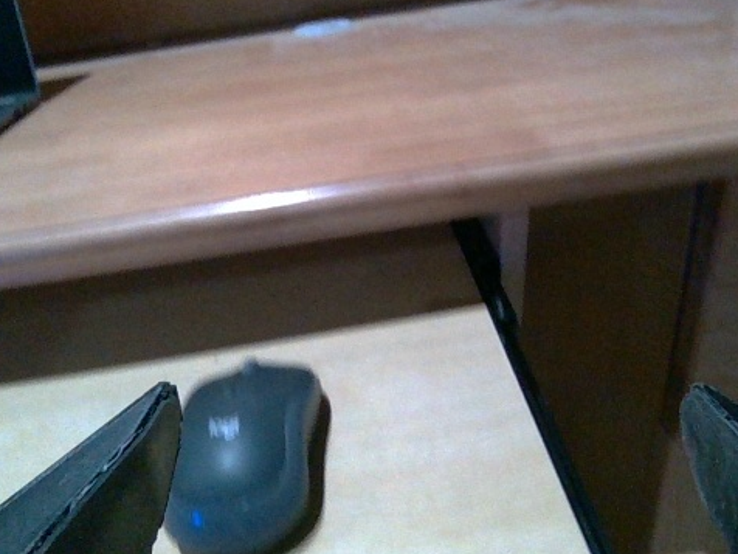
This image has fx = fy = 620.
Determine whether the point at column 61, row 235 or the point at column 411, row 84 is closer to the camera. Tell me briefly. Closer: the point at column 61, row 235
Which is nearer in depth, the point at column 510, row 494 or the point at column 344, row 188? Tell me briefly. The point at column 510, row 494, it seems.
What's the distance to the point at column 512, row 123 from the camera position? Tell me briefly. About 33.6 centimetres.
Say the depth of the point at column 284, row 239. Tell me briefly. 29.6 centimetres from the camera.
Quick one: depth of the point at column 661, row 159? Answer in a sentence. The depth is 28.9 centimetres.
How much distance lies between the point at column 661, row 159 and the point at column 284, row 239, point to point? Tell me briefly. 18.3 centimetres
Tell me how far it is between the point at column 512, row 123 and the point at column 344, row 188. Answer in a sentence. My estimate is 10.8 centimetres.
